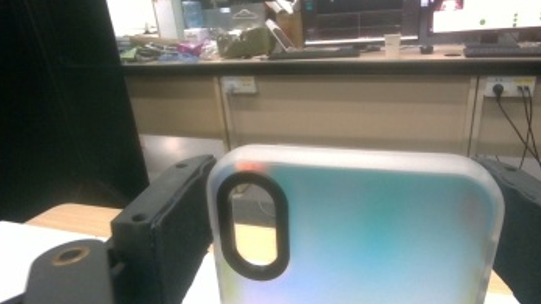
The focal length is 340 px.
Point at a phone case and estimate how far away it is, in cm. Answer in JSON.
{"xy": [390, 217], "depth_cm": 7.3}
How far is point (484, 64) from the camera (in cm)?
105.8
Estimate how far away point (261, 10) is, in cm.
188.6
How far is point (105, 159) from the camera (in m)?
1.447
